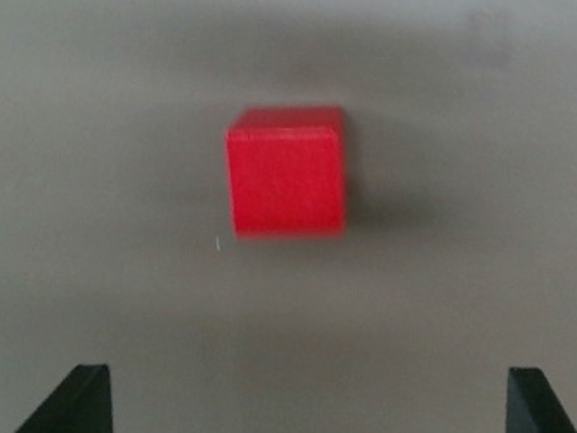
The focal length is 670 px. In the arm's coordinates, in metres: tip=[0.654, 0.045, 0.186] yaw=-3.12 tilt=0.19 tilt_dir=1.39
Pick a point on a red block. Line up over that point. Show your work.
Red block: pixel (285, 151)
Where the gripper would land: (340, 192)
Gap right in the image ≈ -0.023 m
Gap up in the image ≈ 0.018 m
Image right, in the arm's axes = (cos(yaw), sin(yaw)) = (cos(-3.12), sin(-3.12)) = (-1.000, -0.022)
Image up, in the arm's axes = (-sin(yaw), cos(yaw)) = (0.022, -1.000)
Move = gap right × image right + gap up × image up = -0.023 × (-1.000, -0.022) + 0.018 × (0.022, -1.000) = (0.023, -0.017) m
Target = tip + move = (0.654, 0.045) + (0.023, -0.017) = (0.677, 0.028) m
Distance to move = √(0.023² + (-0.017)²) = 0.029 m
Lined up to begin with (within 0.02 m)? 0.029 ≥ 0.02, so no
